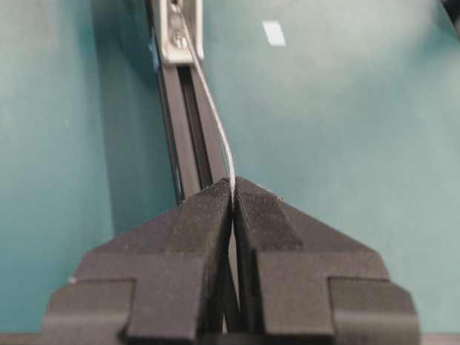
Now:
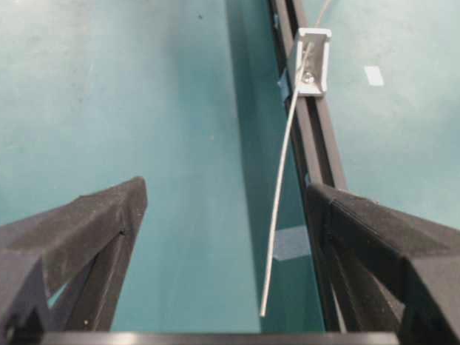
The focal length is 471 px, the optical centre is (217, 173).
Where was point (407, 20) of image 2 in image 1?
out of view
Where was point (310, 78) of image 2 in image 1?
[183, 42]
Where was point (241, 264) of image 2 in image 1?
hidden
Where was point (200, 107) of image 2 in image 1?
[50, 83]
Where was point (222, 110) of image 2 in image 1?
[80, 86]
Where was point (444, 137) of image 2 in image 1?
[355, 105]
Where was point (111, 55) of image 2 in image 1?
out of view
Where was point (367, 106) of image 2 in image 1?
[264, 72]
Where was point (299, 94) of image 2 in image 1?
[167, 63]
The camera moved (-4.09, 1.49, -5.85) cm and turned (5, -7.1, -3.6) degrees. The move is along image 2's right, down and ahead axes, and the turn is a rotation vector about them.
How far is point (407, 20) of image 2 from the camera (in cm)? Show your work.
Match in image 1: out of view, so can't triangulate
Depth ~ 38.4 cm
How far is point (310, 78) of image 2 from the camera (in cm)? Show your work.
Match in image 1: (183, 42)
Lens distortion: small
Corrected for the turn = (183, 42) rotated by (-5, 7.1, 3.6) degrees = (248, 85)
Disparity in x = 248 - 310 = -62 px
Pixels from centre = 248 - 217 = 31 px
Depth = (focal length * move right - pixels from centre * move ahead) / disparity = (471 * (-4.09) - 31 * (-5.85)) / (-62) = (-1926.39 - (-181.35)) / (-62) = -1745.04 / (-62) = 28.1 cm
